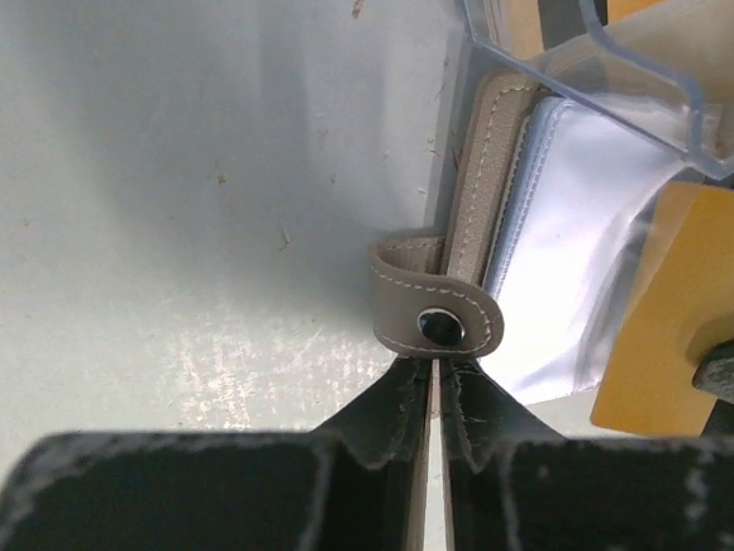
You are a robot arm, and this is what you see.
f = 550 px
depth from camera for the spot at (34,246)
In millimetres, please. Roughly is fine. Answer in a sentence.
The range from the camera to the spot at (34,246) is 107 millimeters.
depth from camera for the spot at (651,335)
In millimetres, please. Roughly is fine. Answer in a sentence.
The range from the camera to the spot at (651,335) is 150 millimeters.
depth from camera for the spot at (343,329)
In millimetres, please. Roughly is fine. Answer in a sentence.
The range from the camera to the spot at (343,329) is 140 millimeters.
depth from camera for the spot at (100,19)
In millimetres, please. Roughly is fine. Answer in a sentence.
The range from the camera to the spot at (100,19) is 91 millimeters.
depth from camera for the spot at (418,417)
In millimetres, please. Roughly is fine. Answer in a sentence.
The range from the camera to the spot at (418,417) is 91 millimeters.
